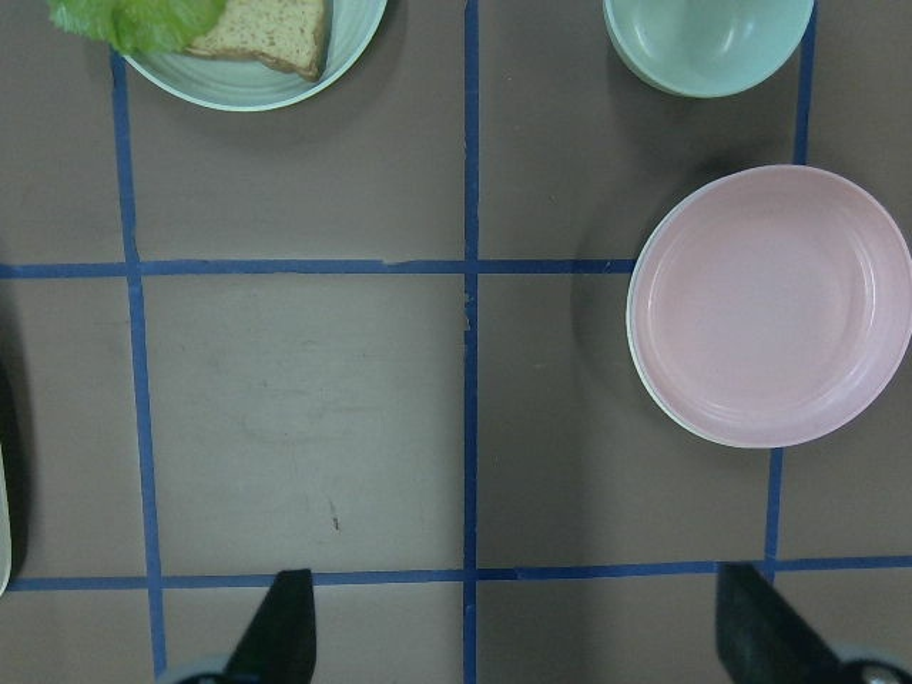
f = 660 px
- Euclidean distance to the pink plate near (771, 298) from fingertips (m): 0.411
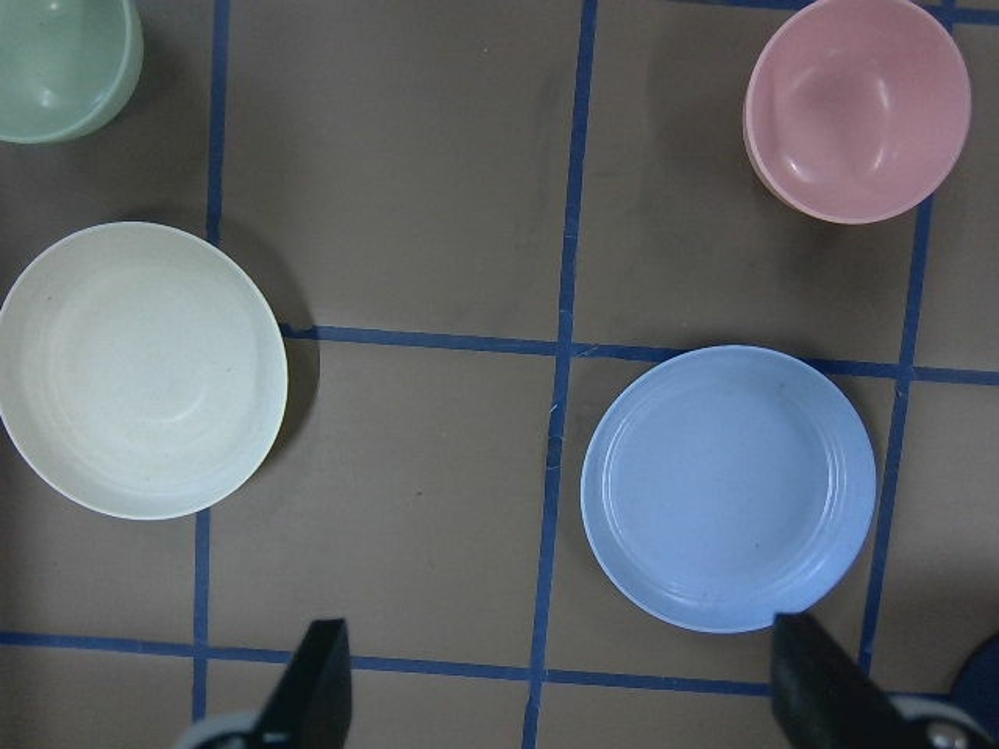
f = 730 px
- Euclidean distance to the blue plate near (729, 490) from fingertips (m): 0.386
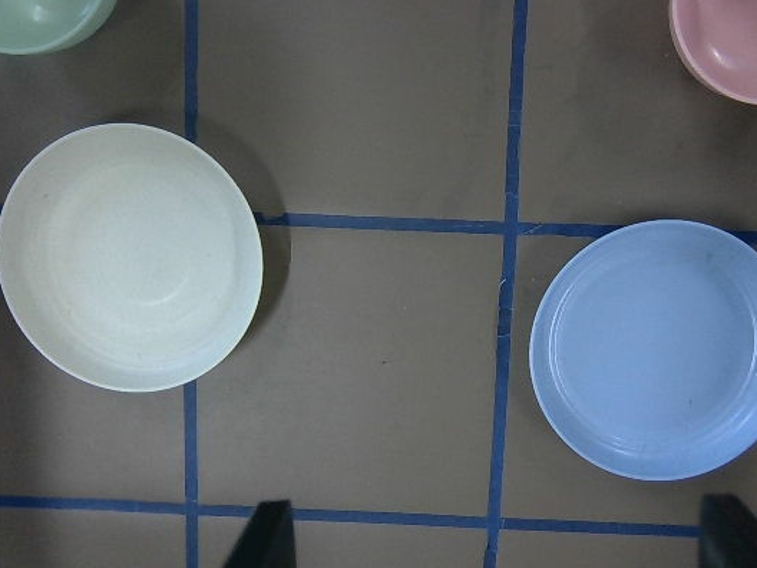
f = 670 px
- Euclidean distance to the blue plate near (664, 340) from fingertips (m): 0.396
